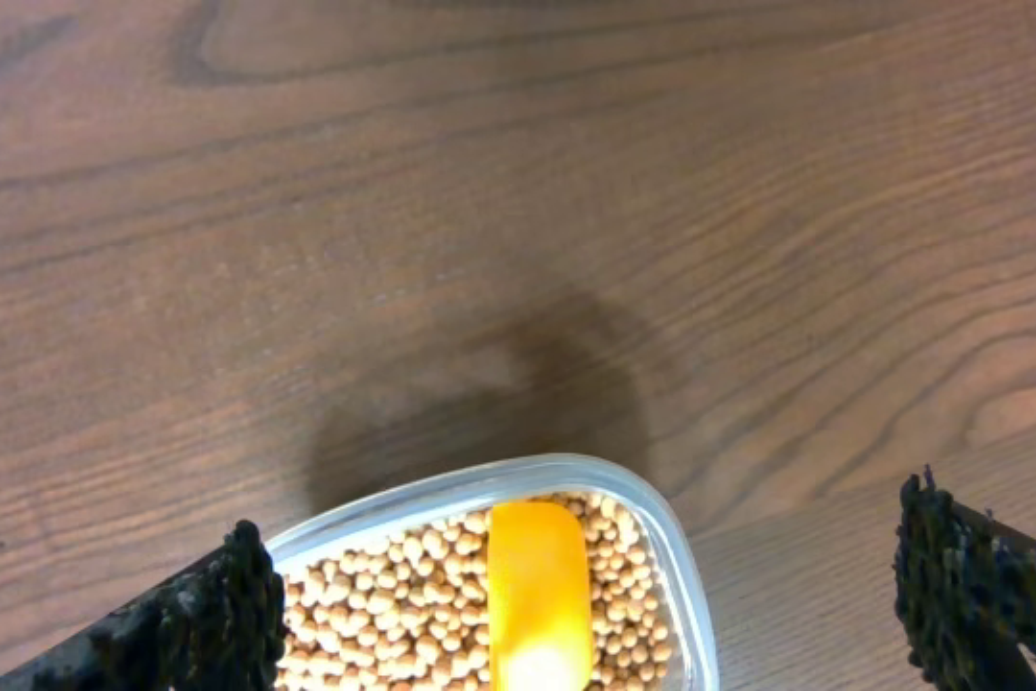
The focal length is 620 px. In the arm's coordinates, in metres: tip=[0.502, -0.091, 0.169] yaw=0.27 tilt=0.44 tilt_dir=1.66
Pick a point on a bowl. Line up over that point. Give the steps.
Bowl: pixel (436, 498)
Spot straight below the gripper: (536, 449)
Offset right in the image ~ -0.032 m
Offset up in the image ~ -0.015 m
Image right, in the arm's axes = (cos(yaw), sin(yaw)) = (cos(0.27), sin(0.27)) = (0.964, 0.267)
Image up, in the arm's axes = (-sin(yaw), cos(yaw)) = (-0.267, 0.964)
Move = offset right * image right + offset up * image up = -0.032 * (0.964, 0.267) + (-0.015) * (-0.267, 0.964) = (-0.027, -0.023) m
Target = tip + move = (0.502, -0.091) + (-0.027, -0.023) = (0.475, -0.114) m
Distance to move = sqrt((-0.027)**2 + (-0.023)**2) = 0.035 m
Lined up to begin with (within 0.02 m)? 0.035 >= 0.02, so no
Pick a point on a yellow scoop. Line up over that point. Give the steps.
Yellow scoop: pixel (541, 649)
Spot straight below the gripper: (536, 449)
Offset right in the image ~ 0.001 m
Offset up in the image ~ -0.053 m
Image right, in the arm's axes = (cos(yaw), sin(yaw)) = (cos(0.27), sin(0.27)) = (0.964, 0.267)
Image up, in the arm's axes = (-sin(yaw), cos(yaw)) = (-0.267, 0.964)
Move = offset right * image right + offset up * image up = 0.001 * (0.964, 0.267) + (-0.053) * (-0.267, 0.964) = (0.015, -0.051) m
Target = tip + move = (0.502, -0.091) + (0.015, -0.051) = (0.517, -0.142) m
Distance to move = sqrt(0.015**2 + (-0.051)**2) = 0.053 m
Lined up to begin with (within 0.02 m)? 0.053 >= 0.02, so no
